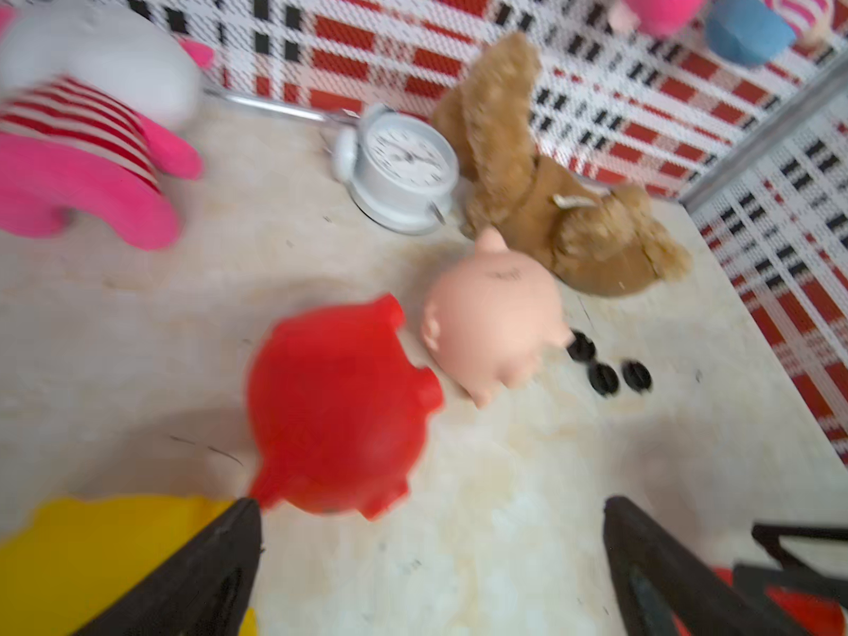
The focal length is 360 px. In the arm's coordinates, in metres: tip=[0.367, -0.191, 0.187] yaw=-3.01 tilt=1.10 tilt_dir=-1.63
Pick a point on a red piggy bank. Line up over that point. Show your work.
Red piggy bank: at (341, 400)
Where the gripper would land: (332, 550)
Gap right in the picture ≈ -0.018 m, after correcting for the viewing angle (in raw pixels, the point is right of the landing spot)
Gap up in the picture ≈ 0.056 m
Picture right, in the arm's axes = (cos(yaw), sin(yaw)) = (cos(-3.01), sin(-3.01)) = (-0.991, -0.131)
Picture up, in the arm's axes = (-sin(yaw), cos(yaw)) = (0.131, -0.991)
Move = gap right × picture right + gap up × picture up = -0.018 × (-0.991, -0.131) + 0.056 × (0.131, -0.991) = (0.025, -0.053) m
Target = tip + move = (0.367, -0.191) + (0.025, -0.053) = (0.392, -0.244) m
Length of the move = √(0.025² + (-0.053)²) = 0.059 m
Lined up already (within 0.02 m)? 0.059 ≥ 0.02, so no
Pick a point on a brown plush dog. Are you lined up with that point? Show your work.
Brown plush dog: at (595, 239)
Where the gripper would land: (332, 550)
Gap right in the picture ≈ 0.177 m
Gap up in the picture ≈ 0.215 m
Picture right, in the arm's axes = (cos(yaw), sin(yaw)) = (cos(-3.01), sin(-3.01)) = (-0.991, -0.131)
Picture up, in the arm's axes = (-sin(yaw), cos(yaw)) = (0.131, -0.991)
Move = gap right × picture right + gap up × picture up = 0.177 × (-0.991, -0.131) + 0.215 × (0.131, -0.991) = (-0.147, -0.236) m
Target = tip + move = (0.367, -0.191) + (-0.147, -0.236) = (0.220, -0.427) m
Length of the move = √((-0.147)² + (-0.236)²) = 0.278 m
Lined up (within 0.02 m)? 0.278 ≥ 0.02, so no
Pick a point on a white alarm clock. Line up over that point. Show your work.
White alarm clock: at (394, 160)
Where the gripper would land: (332, 550)
Gap right in the picture ≈ 0.006 m
Gap up in the picture ≈ 0.310 m
Picture right, in the arm's axes = (cos(yaw), sin(yaw)) = (cos(-3.01), sin(-3.01)) = (-0.991, -0.131)
Picture up, in the arm's axes = (-sin(yaw), cos(yaw)) = (0.131, -0.991)
Move = gap right × picture right + gap up × picture up = 0.006 × (-0.991, -0.131) + 0.310 × (0.131, -0.991) = (0.035, -0.308) m
Target = tip + move = (0.367, -0.191) + (0.035, -0.308) = (0.402, -0.499) m
Length of the move = √(0.035² + (-0.308)²) = 0.310 m
Lined up already (within 0.02 m)? 0.310 ≥ 0.02, so no
